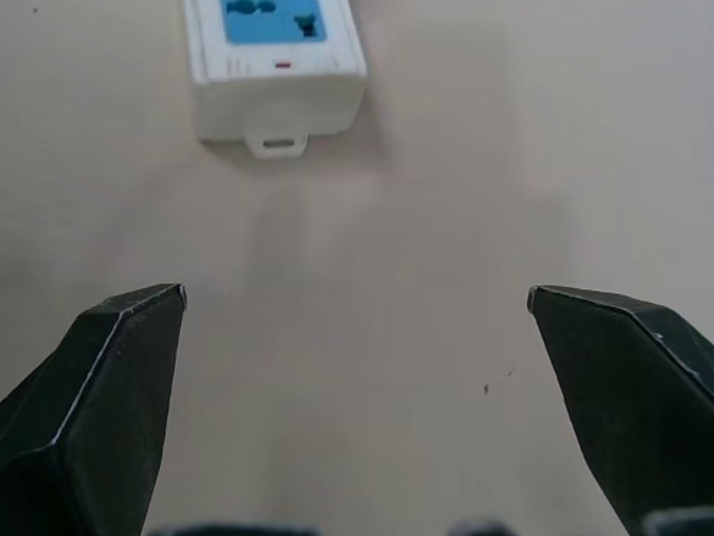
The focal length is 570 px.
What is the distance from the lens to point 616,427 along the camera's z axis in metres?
0.082

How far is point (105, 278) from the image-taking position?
0.584 feet

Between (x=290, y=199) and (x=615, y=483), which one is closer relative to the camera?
(x=615, y=483)

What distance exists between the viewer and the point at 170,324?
95mm

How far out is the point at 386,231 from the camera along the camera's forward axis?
0.699 ft

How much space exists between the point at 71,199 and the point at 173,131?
0.144 feet

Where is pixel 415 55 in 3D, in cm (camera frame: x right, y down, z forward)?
(2.6, -9.4, 25.0)

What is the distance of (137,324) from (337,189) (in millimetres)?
144

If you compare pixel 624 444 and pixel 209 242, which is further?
pixel 209 242

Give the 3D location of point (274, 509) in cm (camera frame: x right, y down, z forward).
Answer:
(-2.1, 6.1, 14.6)

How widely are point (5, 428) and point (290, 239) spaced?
14.6 cm

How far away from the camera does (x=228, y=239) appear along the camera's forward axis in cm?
19.5

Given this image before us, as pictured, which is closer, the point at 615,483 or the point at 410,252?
the point at 615,483

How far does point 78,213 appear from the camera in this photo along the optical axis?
18.4 centimetres

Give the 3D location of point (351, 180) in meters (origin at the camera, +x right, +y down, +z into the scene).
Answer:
(-0.002, -0.033, 0.217)

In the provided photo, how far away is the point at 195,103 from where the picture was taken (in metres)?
0.183

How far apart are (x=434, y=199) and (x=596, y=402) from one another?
0.145 m

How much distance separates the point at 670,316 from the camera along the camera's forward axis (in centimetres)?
7.8

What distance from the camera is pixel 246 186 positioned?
0.204 m

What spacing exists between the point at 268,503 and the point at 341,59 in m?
0.139

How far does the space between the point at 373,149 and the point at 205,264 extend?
82 mm
